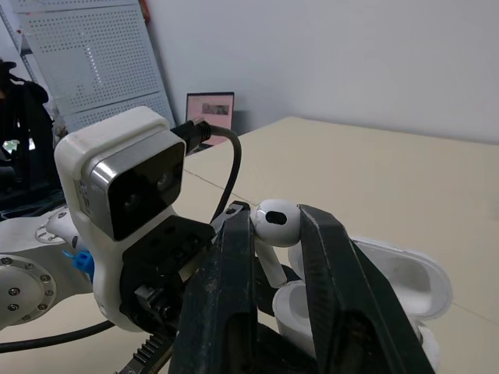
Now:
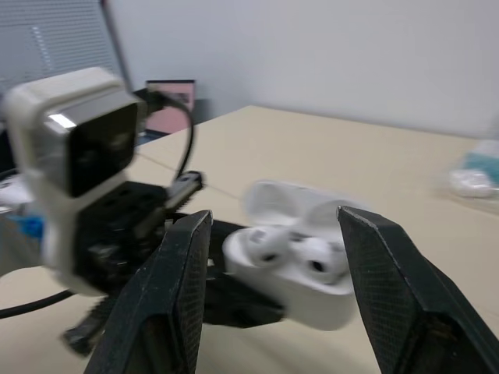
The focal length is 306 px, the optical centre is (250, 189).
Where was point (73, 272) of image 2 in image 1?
[119, 311]
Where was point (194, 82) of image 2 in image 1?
[234, 94]
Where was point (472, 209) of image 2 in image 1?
out of view
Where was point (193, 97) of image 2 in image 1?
[233, 109]
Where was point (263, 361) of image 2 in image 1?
out of view
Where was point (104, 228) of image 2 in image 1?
[151, 269]
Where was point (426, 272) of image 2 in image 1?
on the gripper
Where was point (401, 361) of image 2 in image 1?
on the gripper
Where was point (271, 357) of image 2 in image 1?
out of view
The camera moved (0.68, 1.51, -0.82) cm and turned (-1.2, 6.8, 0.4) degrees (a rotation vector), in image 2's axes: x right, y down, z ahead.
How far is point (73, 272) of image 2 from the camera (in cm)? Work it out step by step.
Same point in image 1: (119, 311)
Lens distortion: small
With the camera's turn undone = (119, 311) rotated by (1.2, -6.8, -0.4) degrees = (76, 312)
Parallax in y = 312 − 272 = 40 px
Pixels from centre = 312 − 189 = 123 px
Depth = (focal length × move down − pixels from centre × move ahead) / parallax = (306 × 1.51 − 123 × (-0.82)) / 40 = (462.06 − (-100.86)) / 40 = 562.92 / 40 = 14.1 cm
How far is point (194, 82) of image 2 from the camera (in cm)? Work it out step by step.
Same point in image 1: (234, 94)
Lens distortion: small
With the camera's turn undone = (234, 94) rotated by (1.2, -6.8, -0.4) degrees = (196, 86)
Parallax in y = 86 − 82 = 4 px, too small to triangulate
Depth ≈ 94.2 cm
